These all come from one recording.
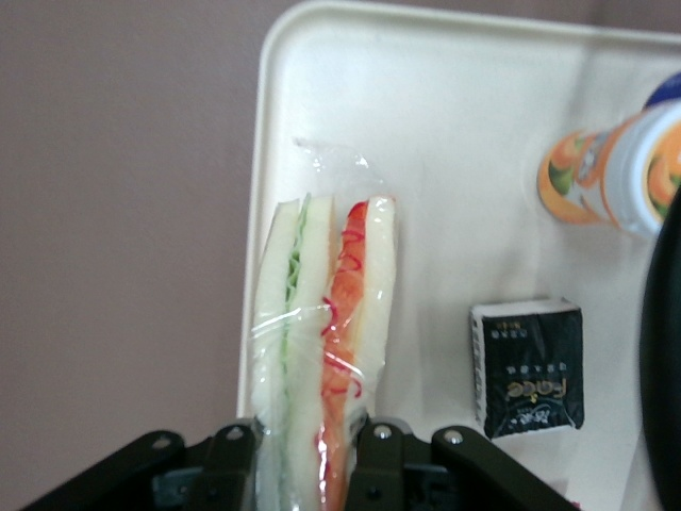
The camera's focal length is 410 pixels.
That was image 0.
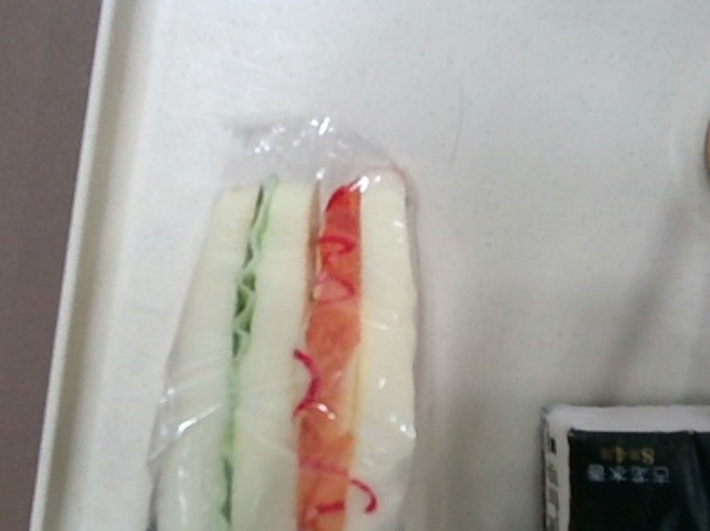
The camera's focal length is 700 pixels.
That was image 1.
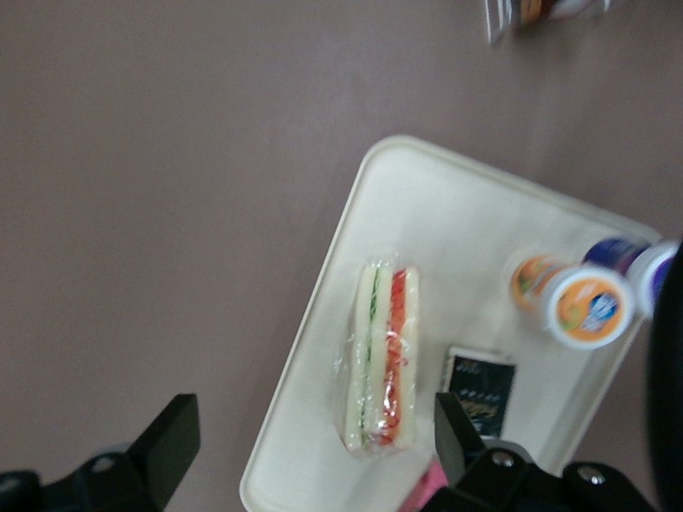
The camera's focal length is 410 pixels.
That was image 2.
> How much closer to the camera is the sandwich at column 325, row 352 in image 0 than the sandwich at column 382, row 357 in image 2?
0.188 m
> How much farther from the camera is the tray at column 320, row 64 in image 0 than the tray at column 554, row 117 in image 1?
0.037 m
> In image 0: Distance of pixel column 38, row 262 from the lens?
0.243 m
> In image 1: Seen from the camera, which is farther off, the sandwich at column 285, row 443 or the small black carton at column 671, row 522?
The small black carton
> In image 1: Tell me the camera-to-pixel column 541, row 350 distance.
0.184 m
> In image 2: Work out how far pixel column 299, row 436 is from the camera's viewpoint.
0.382 m
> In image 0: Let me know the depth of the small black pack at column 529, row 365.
0.211 m
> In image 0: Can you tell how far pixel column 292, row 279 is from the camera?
0.151 m
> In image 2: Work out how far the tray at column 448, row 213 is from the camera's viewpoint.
0.345 m
